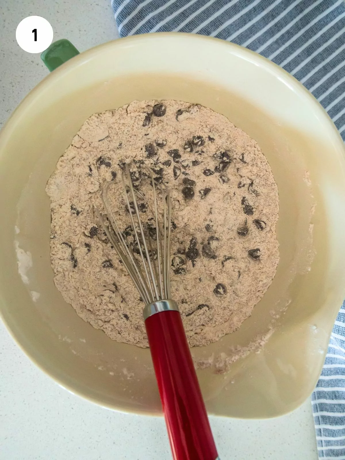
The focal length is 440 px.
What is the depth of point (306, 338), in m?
0.36
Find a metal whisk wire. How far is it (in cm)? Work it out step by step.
Position in the image: (124, 250)
Endpoints: (125, 166), (156, 300)
Size in the image = √((156 - 125)² + (300 - 166)²) = 138 px
Actual size ≈ 11.9 cm
Depth = focal length × actual size / size in the image = 440 × 11.9 / 138 = 37.9 cm
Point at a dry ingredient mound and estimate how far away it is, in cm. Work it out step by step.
Position in the image: (199, 218)
Endpoints: (87, 120), (247, 317)
Size in the image = √((247 - 87)² + (317 - 120)²) = 254 px
Actual size ≈ 22.9 cm
Depth = focal length × actual size / size in the image = 440 × 22.9 / 254 = 39.7 cm
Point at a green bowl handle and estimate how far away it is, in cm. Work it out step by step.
Position in the image: (58, 54)
Endpoints: (43, 62), (72, 45)
Size in the image = √((72 - 43)² + (62 - 45)²) = 34 px
Actual size ≈ 2.5 cm
Depth = focal length × actual size / size in the image = 440 × 2.5 / 34 = 32.4 cm
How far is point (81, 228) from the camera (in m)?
0.39
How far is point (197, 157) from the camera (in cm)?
39.8
